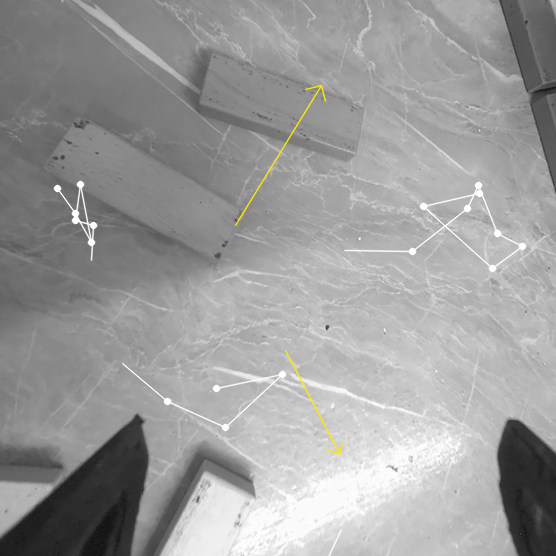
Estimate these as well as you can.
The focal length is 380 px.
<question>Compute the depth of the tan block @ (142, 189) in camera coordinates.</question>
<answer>18 cm</answer>
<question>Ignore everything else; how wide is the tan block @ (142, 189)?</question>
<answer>3 cm</answer>
